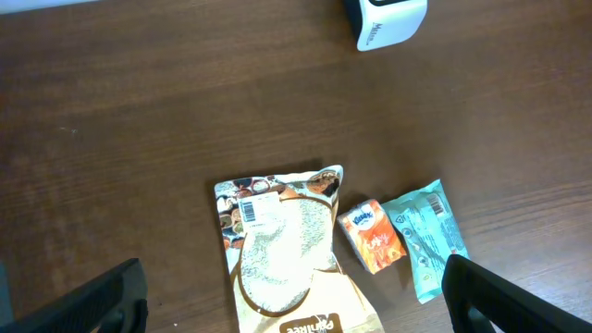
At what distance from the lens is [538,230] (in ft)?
1.317

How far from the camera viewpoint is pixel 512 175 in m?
0.411

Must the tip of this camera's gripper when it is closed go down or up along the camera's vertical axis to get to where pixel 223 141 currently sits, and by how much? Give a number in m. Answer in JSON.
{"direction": "up", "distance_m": 0.065}

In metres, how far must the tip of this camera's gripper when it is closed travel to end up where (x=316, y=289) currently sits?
0.267

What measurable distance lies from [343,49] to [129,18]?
29.0cm

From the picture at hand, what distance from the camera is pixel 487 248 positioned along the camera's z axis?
390 millimetres

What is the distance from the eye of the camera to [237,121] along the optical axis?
385 millimetres

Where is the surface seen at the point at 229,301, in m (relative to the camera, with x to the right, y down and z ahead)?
(-0.077, 0.156, 0.348)

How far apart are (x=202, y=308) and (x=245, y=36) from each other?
0.348 m

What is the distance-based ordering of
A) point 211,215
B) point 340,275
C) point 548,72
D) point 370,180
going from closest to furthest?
point 340,275 → point 211,215 → point 370,180 → point 548,72

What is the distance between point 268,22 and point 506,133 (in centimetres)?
36.8

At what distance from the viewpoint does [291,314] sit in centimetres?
33.7

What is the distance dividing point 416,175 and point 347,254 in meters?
0.140

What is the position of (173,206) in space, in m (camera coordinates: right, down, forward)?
(-0.148, 0.047, 0.360)

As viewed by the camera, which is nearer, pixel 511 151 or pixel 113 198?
pixel 113 198

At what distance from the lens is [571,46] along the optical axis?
0.457m

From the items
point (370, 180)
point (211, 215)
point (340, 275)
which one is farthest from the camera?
point (370, 180)

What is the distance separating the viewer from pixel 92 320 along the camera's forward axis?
0.233ft

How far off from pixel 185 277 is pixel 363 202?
0.232 m

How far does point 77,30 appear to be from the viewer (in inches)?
15.13

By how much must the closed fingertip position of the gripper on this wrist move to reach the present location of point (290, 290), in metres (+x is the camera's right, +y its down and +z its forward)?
(-0.005, 0.107, 0.247)

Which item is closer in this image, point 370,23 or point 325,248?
point 325,248

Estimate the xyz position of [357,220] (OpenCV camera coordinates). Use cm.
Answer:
(7.1, 6.2, 35.1)

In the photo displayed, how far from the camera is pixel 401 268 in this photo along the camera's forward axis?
37.4cm

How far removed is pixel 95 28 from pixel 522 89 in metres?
0.598

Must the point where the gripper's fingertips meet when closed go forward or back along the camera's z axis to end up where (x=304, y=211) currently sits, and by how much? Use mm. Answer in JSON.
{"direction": "forward", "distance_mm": 254}

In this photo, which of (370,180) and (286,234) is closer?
(286,234)
